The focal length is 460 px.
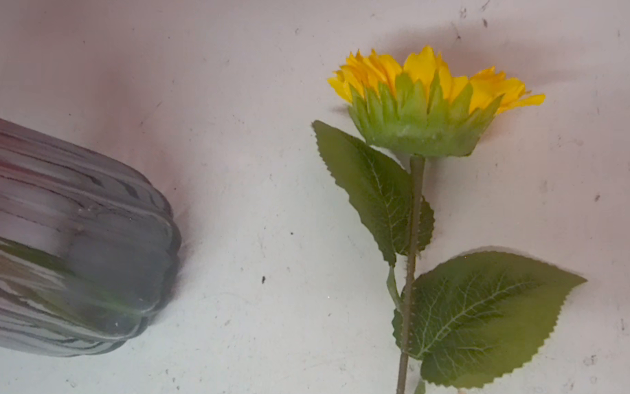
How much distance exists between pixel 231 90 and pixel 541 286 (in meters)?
0.22

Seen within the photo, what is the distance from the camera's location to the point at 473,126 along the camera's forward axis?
0.20 metres

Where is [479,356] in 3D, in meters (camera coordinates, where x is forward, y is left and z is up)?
(0.196, -0.075, -0.068)

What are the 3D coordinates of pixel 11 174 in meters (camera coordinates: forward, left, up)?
(0.204, 0.120, 0.007)

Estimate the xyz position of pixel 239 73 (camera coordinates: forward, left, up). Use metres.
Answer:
(0.314, 0.046, 0.071)

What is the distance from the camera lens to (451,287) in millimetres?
218

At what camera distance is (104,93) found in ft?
1.13

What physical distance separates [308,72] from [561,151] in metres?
0.15

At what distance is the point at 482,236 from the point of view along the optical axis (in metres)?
0.23

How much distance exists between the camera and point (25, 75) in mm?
374

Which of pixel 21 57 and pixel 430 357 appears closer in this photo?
pixel 430 357

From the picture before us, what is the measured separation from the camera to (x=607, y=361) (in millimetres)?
196

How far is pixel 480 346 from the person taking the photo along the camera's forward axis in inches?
7.79

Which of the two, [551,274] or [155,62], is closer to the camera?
[551,274]

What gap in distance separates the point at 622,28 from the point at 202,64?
25.2 centimetres

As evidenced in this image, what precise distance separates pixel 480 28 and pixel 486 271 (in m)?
0.14

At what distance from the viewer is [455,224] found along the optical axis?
0.24 meters

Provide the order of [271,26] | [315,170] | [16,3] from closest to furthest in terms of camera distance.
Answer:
[315,170]
[271,26]
[16,3]

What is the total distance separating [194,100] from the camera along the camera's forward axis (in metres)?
0.32

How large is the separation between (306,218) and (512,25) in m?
0.16

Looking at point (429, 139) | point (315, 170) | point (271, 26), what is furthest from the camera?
point (271, 26)

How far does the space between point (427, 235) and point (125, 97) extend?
0.22m
